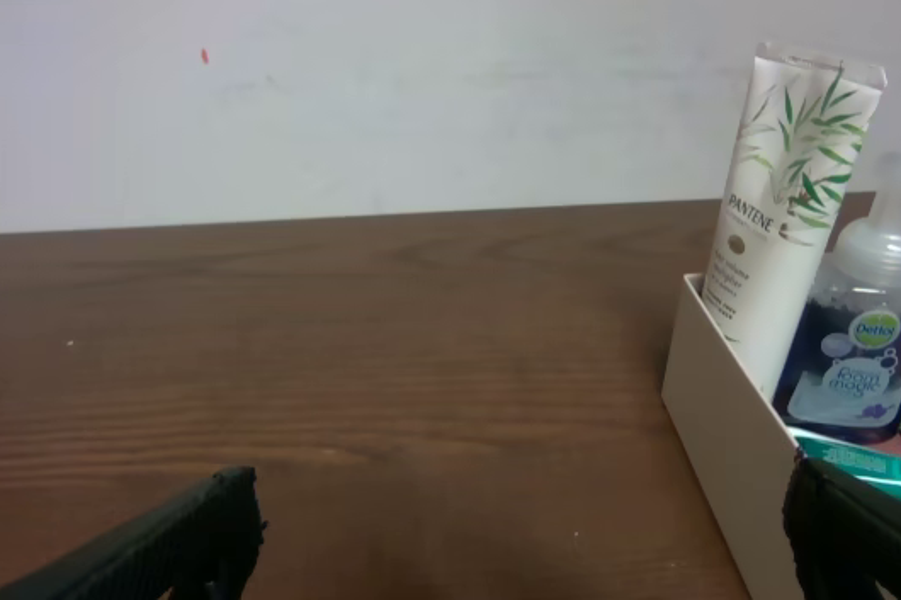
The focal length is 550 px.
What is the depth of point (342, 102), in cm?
54.5
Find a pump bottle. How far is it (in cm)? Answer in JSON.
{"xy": [876, 320], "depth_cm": 27.7}
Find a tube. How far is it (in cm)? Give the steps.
Location: (794, 191)
Opposite edges: (721, 209), (829, 235)
Apparent size = sqrt((829 - 721)**2 + (235 - 209)**2) = 111 px
Actual size ~ 5.0 cm
Distance from the camera = focal length * actual size / apparent size = 550 * 5.0 / 111 = 24.8 cm
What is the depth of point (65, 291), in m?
0.476
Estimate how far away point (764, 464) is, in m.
0.224
